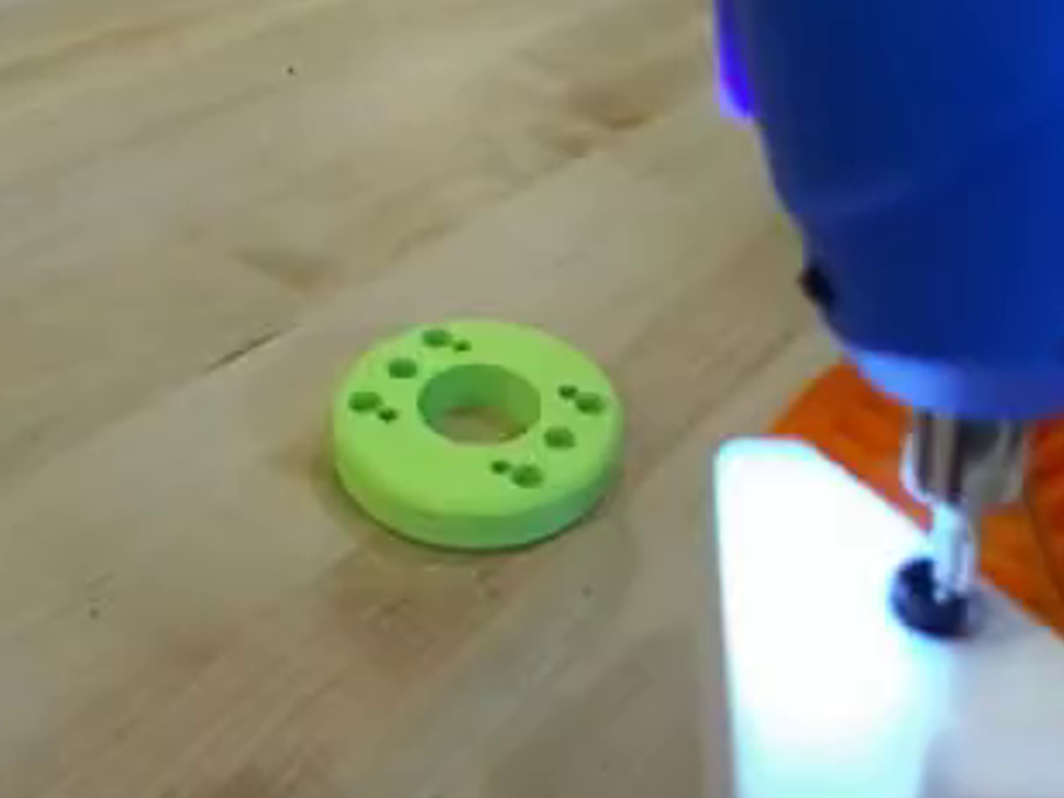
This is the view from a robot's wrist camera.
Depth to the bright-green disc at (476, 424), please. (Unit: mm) 403 mm
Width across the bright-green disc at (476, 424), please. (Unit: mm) 86 mm
